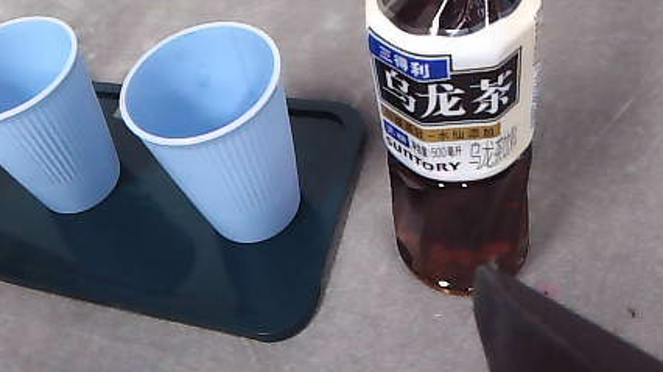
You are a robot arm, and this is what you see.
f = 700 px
<question>Along the gripper's pointing direction, would the bottle at (455,14) lie beyond a 8 in advance? Write 1 for yes and 0 for no.</question>
<answer>0</answer>
<question>Along the gripper's pointing direction, would the tray at (139,252) lie beyond a 18 in advance? Write 1 for yes and 0 for no.</question>
<answer>0</answer>
<question>Which way should the end effector shift to line up with the bottle at (455,14), left or right? Reply in plain English.</question>
<answer>The answer is right.</answer>
<question>Lateral offset, tool tip to the tray at (139,252)? Reply in plain English.</question>
<answer>Roughly 2.2 in to the left for the tray at (139,252).</answer>
